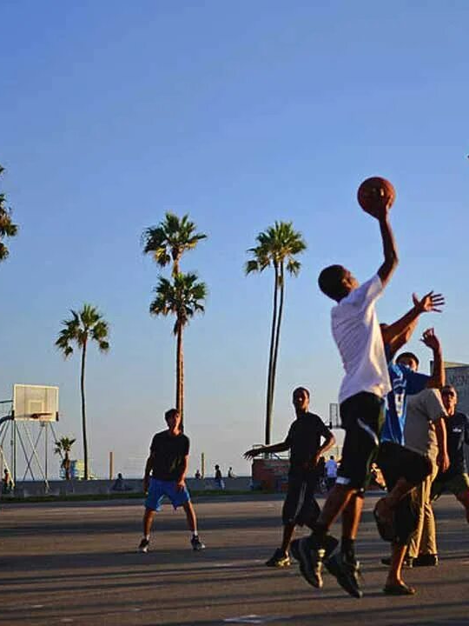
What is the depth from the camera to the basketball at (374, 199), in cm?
748.8
